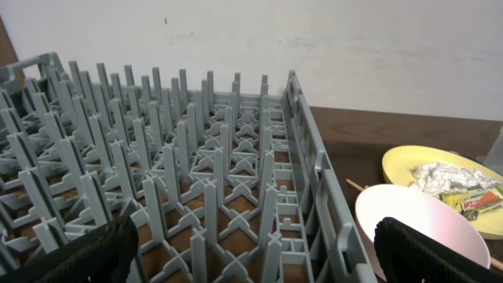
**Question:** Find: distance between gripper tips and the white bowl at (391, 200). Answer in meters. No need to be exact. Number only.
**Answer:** 0.26

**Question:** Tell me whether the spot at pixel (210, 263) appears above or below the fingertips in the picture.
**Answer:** below

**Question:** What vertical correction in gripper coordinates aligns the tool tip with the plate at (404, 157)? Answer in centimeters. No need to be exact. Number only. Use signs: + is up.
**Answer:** -14

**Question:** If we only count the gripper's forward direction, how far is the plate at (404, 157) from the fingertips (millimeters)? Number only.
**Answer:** 297

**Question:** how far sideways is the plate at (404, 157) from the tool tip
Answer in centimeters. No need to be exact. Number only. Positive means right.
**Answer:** +25

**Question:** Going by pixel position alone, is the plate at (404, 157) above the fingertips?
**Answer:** yes

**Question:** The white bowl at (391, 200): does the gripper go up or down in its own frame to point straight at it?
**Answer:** down

